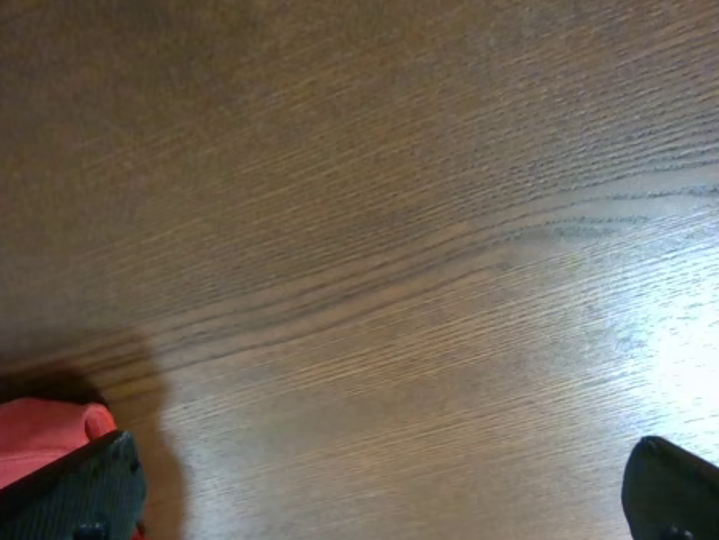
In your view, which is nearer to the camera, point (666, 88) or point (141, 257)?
point (666, 88)

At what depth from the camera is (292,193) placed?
23.0 centimetres

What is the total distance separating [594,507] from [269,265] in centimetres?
22.0

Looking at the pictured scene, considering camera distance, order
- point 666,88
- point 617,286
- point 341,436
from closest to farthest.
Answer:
point 666,88 → point 617,286 → point 341,436

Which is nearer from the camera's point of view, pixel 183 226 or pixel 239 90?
pixel 239 90

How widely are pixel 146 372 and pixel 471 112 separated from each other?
204mm

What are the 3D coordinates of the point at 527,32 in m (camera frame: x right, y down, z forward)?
(0.065, -0.092, 0.198)

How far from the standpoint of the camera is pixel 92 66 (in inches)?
8.60

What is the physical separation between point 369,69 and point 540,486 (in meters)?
0.229

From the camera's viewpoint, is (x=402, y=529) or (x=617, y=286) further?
(x=402, y=529)

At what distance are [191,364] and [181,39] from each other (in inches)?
5.98

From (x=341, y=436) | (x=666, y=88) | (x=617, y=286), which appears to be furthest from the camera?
(x=341, y=436)

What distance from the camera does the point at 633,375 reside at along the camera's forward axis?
247mm

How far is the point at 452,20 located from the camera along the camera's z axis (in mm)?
199

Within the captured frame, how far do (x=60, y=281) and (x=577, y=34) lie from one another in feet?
0.838

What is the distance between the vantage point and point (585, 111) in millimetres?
206

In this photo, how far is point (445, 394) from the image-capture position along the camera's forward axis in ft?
0.854

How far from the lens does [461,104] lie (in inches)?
8.26

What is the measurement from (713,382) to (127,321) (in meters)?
0.290

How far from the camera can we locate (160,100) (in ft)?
0.723

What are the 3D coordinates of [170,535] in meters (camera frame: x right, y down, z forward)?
(-0.112, 0.159, 0.313)

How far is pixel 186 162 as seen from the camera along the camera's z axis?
9.02 inches

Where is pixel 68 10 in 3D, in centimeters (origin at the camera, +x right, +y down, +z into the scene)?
(-11.6, -10.4, 21.1)
